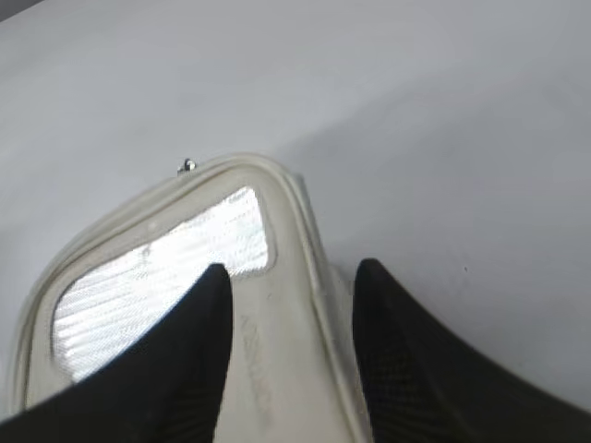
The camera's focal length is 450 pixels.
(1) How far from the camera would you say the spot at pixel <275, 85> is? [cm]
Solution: Depth: 42.5 cm.
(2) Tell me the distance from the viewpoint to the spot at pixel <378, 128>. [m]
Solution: I'd estimate 0.370 m.
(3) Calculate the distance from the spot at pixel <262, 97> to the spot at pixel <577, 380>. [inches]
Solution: 12.7 in
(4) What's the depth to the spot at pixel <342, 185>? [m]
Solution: Close to 0.357 m.
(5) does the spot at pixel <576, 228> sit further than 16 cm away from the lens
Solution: yes
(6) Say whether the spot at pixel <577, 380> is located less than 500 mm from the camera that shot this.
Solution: yes
